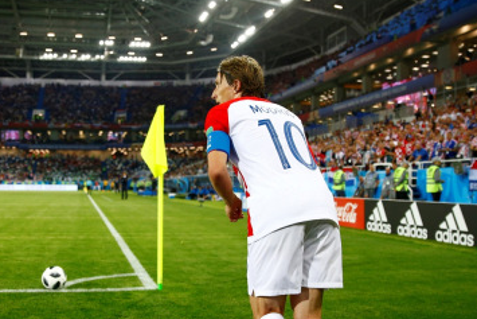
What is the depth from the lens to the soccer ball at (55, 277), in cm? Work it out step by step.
Edge pixels: (40, 277), (67, 277)
Real span across the line of sight ≈ 33.2 cm
Span in pixels = 67 - 40 = 27 px
Focal length ≈ 500 px
Depth = focal length · real span / span in pixels = 500 · 33.2 / 27 = 614.8 cm
